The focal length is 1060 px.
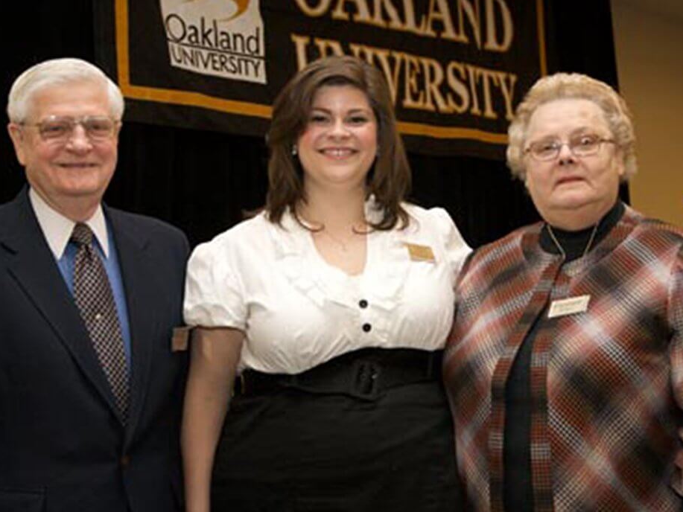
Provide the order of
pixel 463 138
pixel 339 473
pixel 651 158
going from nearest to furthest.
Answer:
pixel 339 473, pixel 463 138, pixel 651 158

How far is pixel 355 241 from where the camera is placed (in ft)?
7.36

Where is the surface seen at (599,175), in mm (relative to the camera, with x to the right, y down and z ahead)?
(502, -158, 2078)

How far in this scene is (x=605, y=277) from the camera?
2023mm

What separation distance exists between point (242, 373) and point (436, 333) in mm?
404

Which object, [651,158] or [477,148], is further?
[651,158]

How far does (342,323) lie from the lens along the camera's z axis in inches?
81.3

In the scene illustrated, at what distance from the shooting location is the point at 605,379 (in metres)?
1.94

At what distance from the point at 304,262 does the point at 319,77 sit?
40cm

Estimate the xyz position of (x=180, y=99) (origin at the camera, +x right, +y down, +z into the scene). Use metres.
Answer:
(-0.63, -0.61, 4.12)

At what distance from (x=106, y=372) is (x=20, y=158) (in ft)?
1.53

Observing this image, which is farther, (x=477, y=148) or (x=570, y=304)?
(x=477, y=148)

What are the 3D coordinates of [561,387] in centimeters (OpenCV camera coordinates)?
(41, 24, 197)

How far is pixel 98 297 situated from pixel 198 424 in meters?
0.34

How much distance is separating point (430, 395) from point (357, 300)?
0.24 metres

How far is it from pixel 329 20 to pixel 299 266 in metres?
2.89

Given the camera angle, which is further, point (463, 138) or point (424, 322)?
point (463, 138)

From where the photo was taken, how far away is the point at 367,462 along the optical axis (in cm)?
202

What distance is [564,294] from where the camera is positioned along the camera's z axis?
206 cm

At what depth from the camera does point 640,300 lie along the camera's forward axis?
6.40 feet

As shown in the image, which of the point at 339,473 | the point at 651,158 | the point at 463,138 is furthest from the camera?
the point at 651,158

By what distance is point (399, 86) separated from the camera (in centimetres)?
505

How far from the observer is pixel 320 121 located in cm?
224
